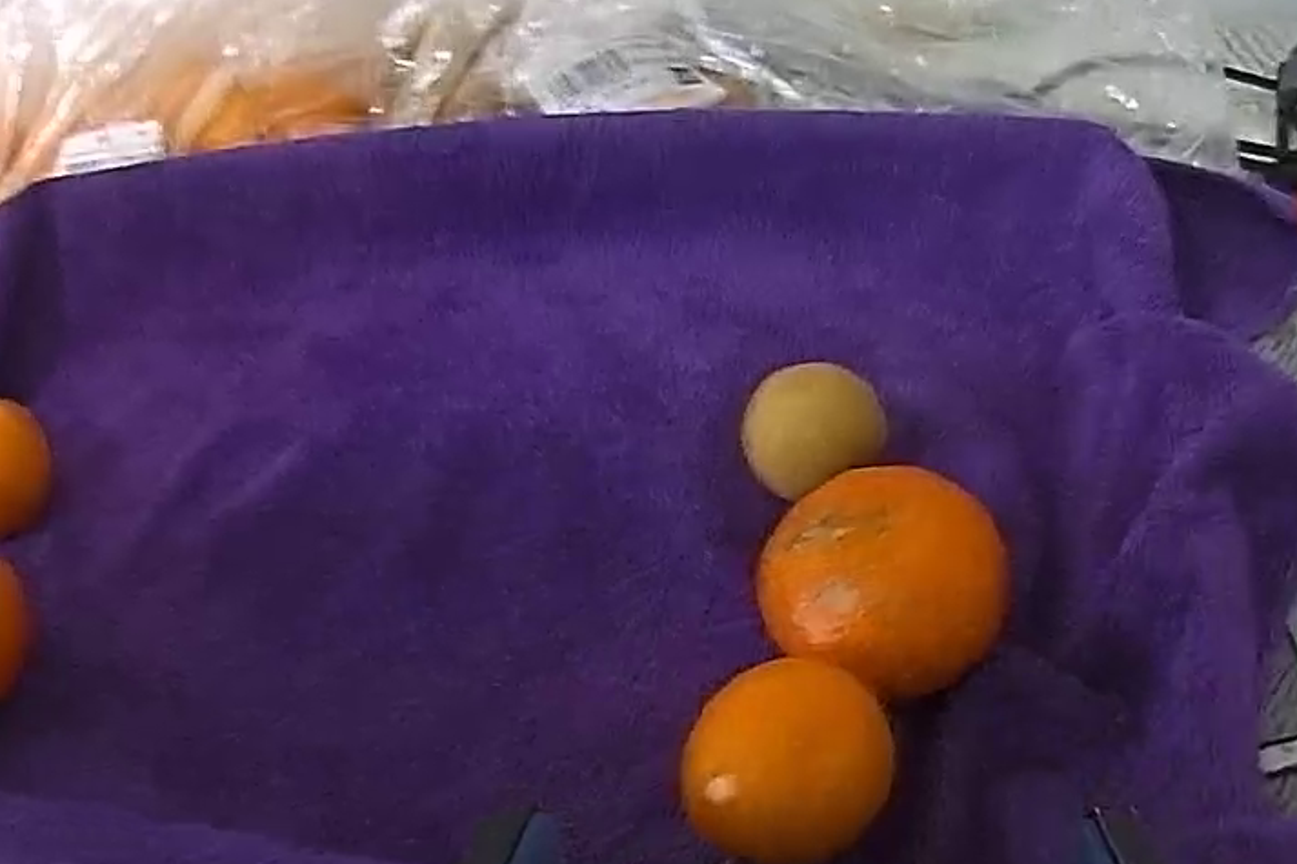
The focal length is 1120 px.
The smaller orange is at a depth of 16.2 centimeters.
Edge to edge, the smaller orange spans 3.0 centimeters.
